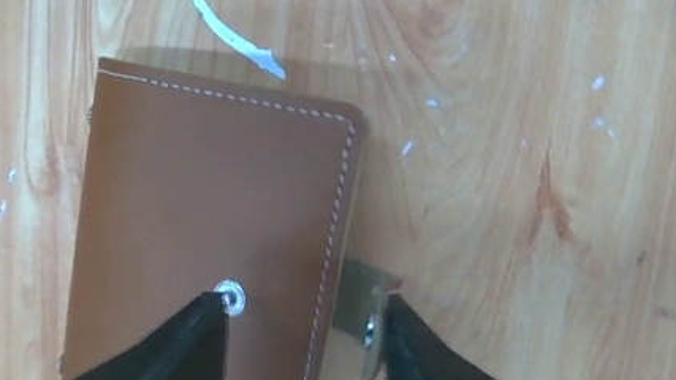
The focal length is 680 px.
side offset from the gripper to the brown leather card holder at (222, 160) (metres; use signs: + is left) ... 0.019
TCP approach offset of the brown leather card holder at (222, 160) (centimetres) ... 3.4
